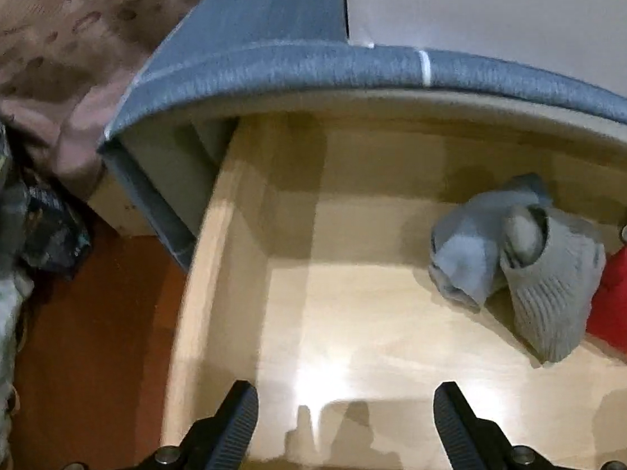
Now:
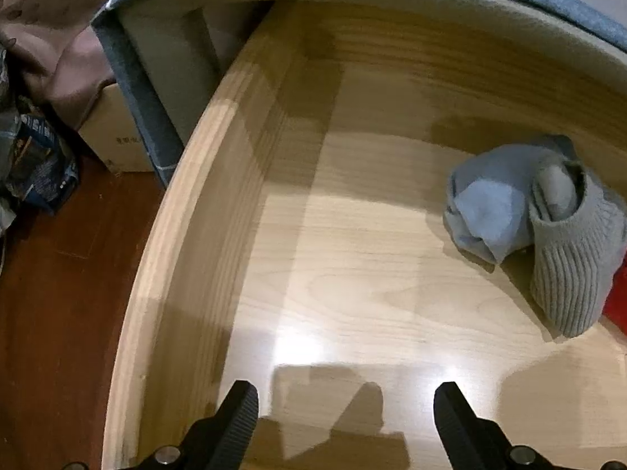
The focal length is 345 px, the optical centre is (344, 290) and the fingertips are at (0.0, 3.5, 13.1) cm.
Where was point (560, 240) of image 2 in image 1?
[530, 282]
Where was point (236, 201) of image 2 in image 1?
[245, 285]
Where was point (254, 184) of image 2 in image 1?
[259, 263]
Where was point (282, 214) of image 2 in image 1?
[287, 286]
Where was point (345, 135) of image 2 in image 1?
[334, 202]
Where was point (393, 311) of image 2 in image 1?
[393, 360]
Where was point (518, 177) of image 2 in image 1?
[490, 227]
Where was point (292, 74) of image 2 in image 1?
[280, 151]
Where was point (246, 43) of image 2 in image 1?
[233, 136]
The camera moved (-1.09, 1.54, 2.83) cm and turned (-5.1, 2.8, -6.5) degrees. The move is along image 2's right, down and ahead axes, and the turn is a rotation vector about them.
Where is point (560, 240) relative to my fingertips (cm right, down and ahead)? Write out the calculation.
Same point in image 1: (530, 282)
Lens distortion: too large to triangulate
Depth by eye ~ 13.6 cm
Right of the camera ~ 10.0 cm
Down from the camera ~ -2.3 cm
From the fingertips = (right, down, depth) - fingertips = (10.0, -2.3, 13.6) - (0.0, 3.5, 13.1) = (10.0, -5.8, 0.5) cm
Between the fingers? no
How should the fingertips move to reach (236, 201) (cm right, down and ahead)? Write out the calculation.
Same point in image 1: (245, 285)
Lens distortion: too large to triangulate
Depth by eye ~ 15.4 cm
Right of the camera ~ -5.1 cm
Down from the camera ~ -4.2 cm
From the fingertips = (right, down, depth) - fingertips = (-5.1, -4.2, 15.4) - (0.0, 3.5, 13.1) = (-5.1, -7.7, 2.3) cm
Between the fingers? no
